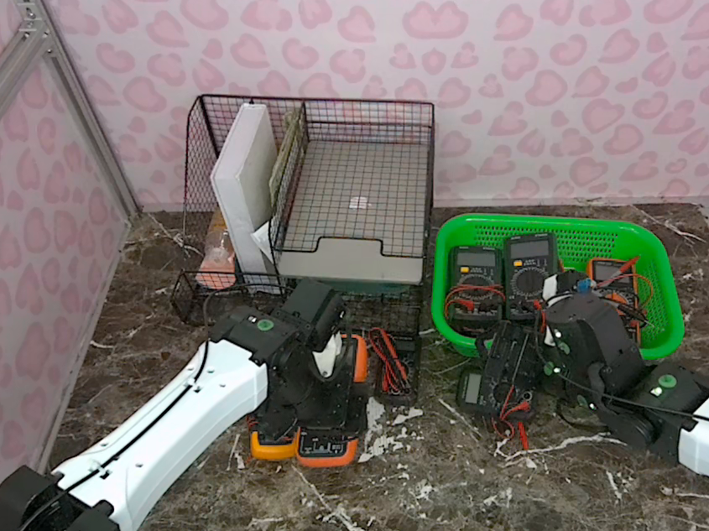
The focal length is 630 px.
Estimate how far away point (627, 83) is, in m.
1.07
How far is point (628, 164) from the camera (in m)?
1.21
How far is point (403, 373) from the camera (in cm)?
95.4
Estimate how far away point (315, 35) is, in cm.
99.9
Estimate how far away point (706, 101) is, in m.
1.09
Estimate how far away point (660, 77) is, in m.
1.06
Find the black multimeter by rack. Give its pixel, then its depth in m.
(394, 367), 0.953 m
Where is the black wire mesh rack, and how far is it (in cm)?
(325, 206), 107.3 cm
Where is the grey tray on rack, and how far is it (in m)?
(351, 214), 1.053 m
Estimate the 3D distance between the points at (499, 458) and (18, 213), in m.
0.80
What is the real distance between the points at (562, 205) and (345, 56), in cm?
51.4
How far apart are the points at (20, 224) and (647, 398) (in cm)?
89.6
